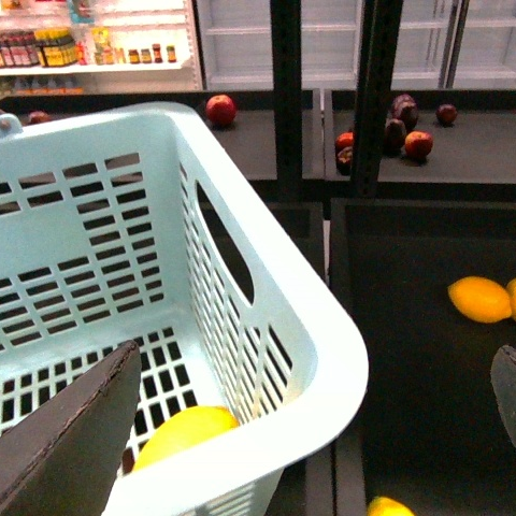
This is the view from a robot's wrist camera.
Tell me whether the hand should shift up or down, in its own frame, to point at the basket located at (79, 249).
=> Down
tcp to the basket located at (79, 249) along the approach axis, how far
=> Approx. 216 millimetres
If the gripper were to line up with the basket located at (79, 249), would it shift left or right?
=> Left
